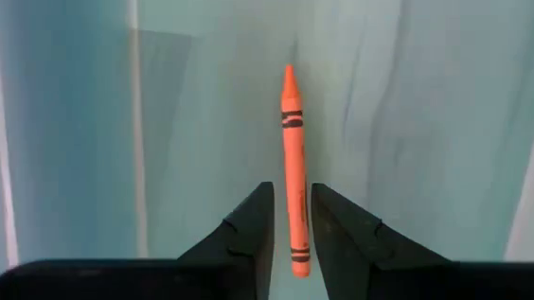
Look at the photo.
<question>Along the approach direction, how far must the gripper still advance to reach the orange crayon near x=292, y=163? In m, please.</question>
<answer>0.019 meters</answer>
